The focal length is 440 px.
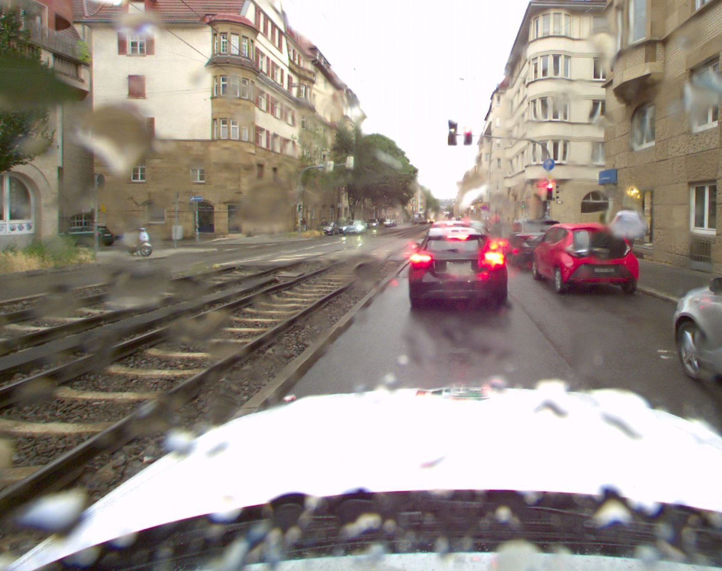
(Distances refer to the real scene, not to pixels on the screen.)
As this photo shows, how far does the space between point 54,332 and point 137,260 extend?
11969mm

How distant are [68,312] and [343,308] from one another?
4914 millimetres

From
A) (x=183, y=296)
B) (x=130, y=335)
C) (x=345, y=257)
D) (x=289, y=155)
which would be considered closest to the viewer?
(x=130, y=335)

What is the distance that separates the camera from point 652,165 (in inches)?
504

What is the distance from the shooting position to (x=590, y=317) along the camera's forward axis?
27.5ft

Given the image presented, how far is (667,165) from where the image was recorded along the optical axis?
11.8 metres

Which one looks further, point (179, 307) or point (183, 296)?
point (183, 296)

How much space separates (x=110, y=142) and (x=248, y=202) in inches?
437

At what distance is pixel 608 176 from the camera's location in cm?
1606

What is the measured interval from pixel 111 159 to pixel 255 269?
28916mm

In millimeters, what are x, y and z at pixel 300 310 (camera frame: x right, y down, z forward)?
(-1029, 412, 8697)

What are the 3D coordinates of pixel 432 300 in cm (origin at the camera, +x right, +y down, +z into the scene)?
(126, 24, 764)

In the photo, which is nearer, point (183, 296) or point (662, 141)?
point (183, 296)

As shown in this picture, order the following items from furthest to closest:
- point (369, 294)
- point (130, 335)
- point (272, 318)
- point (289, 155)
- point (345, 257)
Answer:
point (289, 155)
point (345, 257)
point (369, 294)
point (272, 318)
point (130, 335)

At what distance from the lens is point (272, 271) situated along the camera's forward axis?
14381 millimetres

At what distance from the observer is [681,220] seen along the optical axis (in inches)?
444

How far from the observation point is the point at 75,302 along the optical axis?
31.4ft

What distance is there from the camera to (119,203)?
38.3m

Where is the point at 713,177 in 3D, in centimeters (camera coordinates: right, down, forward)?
(889, -260, 957)

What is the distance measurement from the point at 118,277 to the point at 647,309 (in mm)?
12978

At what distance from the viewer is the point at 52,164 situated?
66.9 ft

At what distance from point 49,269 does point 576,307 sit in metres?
14.5

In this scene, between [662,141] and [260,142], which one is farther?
[260,142]
